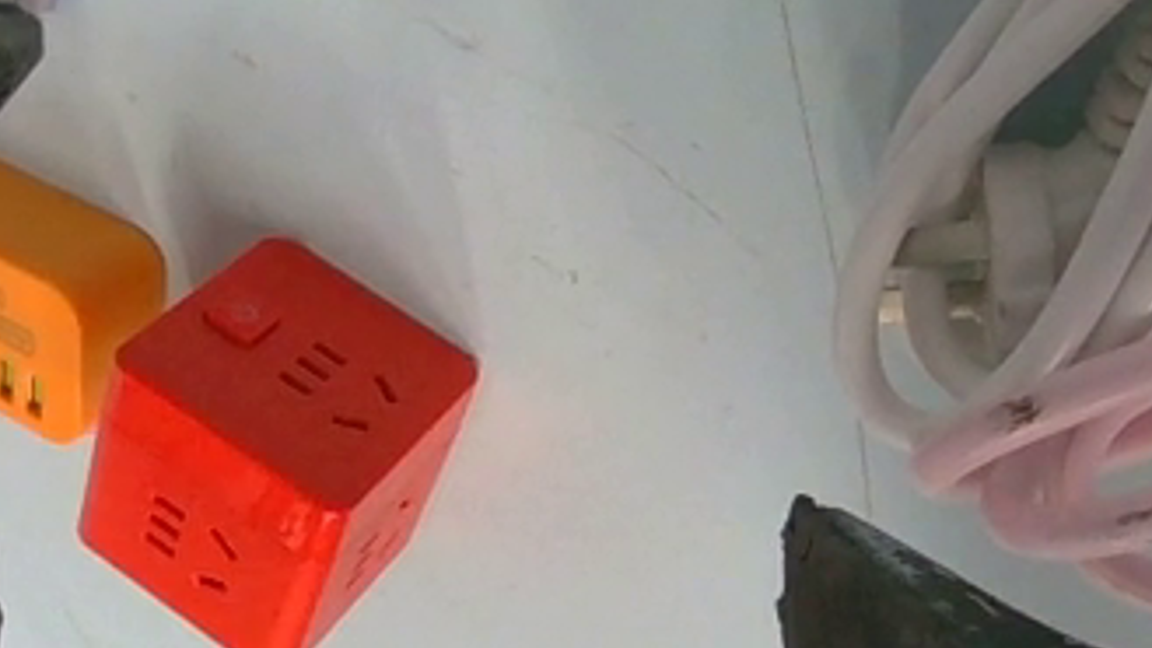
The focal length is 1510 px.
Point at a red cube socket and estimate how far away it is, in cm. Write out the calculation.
Location: (288, 390)
Opposite edges: (157, 594), (375, 294)
Apparent size = sqrt((375 - 157)^2 + (594 - 294)^2) = 371 px
Actual size: about 8.1 cm
Depth = focal length * actual size / apparent size = 1510 * 8.1 / 371 = 33.0 cm
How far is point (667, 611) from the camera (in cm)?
33.8
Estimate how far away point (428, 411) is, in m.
0.316
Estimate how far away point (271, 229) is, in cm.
34.4
